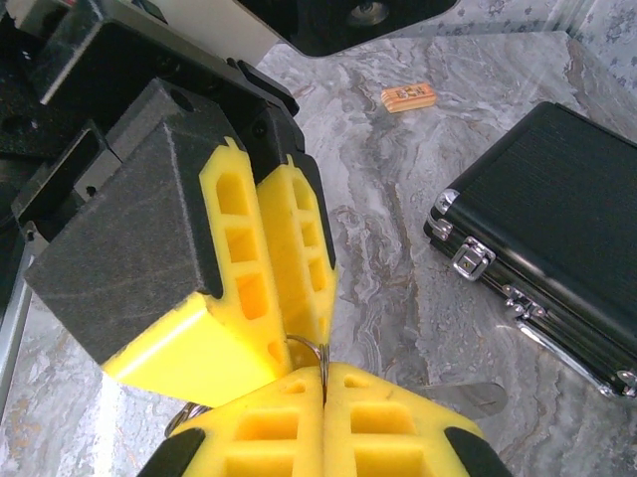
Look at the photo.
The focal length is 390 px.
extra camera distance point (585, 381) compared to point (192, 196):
8.9 in
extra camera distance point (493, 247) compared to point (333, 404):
8.9 in
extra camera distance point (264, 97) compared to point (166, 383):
1.4 in
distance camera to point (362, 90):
19.3 in
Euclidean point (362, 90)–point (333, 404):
18.8 in
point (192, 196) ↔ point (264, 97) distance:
2.2 in
